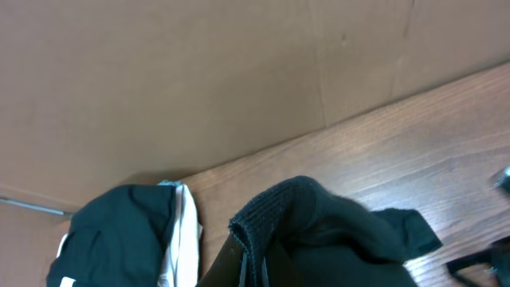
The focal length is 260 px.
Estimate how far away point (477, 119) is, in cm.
48.4
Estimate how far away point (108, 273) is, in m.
0.402
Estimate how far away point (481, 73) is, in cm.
52.5
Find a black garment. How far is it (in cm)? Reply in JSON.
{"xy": [114, 248], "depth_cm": 42.3}
